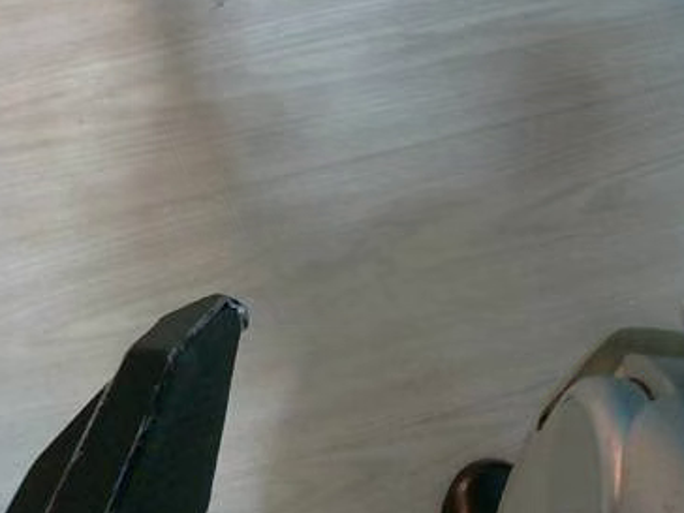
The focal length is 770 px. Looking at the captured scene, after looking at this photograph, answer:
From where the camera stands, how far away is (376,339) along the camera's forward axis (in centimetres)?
50.7

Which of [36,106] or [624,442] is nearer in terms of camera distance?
[624,442]

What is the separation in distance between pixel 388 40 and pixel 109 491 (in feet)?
1.62

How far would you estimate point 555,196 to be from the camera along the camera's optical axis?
0.53 metres

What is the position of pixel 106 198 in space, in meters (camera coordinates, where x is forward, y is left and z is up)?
(0.508, 0.152, 0.039)

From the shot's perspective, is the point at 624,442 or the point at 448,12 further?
the point at 448,12

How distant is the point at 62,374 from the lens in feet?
1.62

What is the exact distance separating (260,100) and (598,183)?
0.24 meters

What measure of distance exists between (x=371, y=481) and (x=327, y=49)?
11.44 inches

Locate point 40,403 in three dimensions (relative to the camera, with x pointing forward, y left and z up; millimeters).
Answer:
(492, 183, -88)

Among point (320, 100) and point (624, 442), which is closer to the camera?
point (624, 442)

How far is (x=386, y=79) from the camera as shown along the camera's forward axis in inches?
20.86

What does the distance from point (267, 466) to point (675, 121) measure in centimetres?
37.4

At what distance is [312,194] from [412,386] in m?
0.14

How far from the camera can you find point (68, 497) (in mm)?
74

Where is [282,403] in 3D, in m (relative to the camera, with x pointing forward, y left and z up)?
(0.498, 0.037, -0.092)

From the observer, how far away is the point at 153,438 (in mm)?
81

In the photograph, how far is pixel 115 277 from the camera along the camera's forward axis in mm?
503

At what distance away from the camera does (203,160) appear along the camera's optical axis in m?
0.52

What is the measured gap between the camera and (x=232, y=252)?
0.51m

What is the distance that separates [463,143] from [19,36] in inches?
12.04
